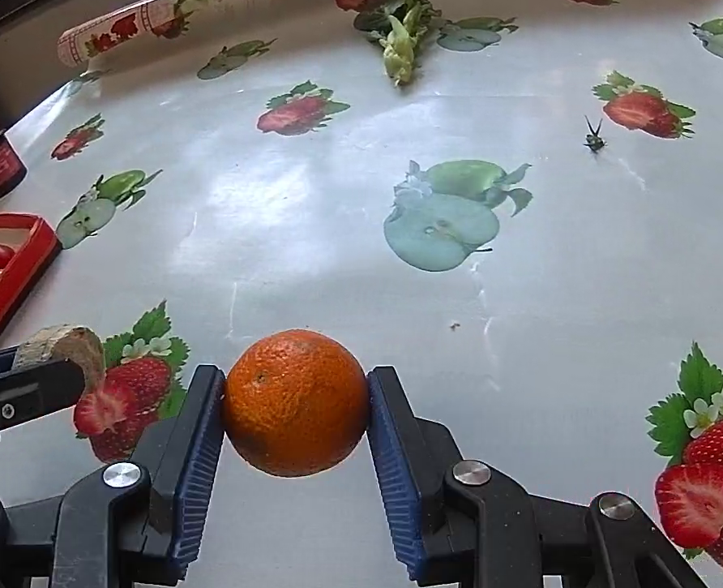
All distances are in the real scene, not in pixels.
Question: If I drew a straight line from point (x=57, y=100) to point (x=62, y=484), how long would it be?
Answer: 57.4 cm

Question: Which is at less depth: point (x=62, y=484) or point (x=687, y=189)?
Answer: Point (x=62, y=484)

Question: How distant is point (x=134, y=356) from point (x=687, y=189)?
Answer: 32.3 cm

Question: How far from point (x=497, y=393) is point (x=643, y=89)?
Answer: 27.7 cm

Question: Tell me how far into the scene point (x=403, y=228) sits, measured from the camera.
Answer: 26.6 cm

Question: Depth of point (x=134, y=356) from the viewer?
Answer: 24.1 cm

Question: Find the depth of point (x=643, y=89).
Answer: 31.4 cm

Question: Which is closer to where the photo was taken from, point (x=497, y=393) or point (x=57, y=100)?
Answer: Point (x=497, y=393)

